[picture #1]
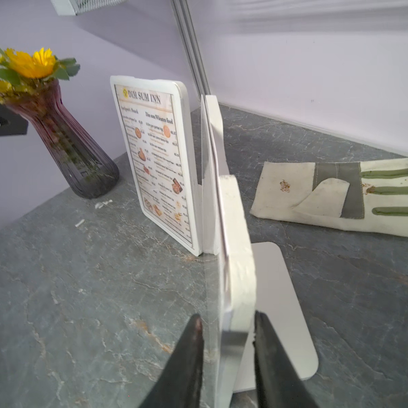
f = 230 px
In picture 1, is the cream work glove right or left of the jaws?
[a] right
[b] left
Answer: a
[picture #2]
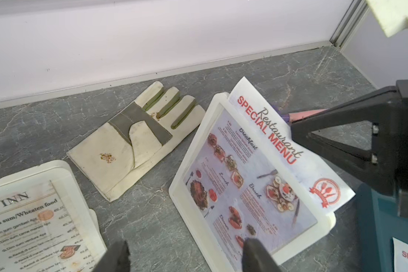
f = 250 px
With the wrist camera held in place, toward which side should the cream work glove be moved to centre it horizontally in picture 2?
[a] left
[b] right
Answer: b
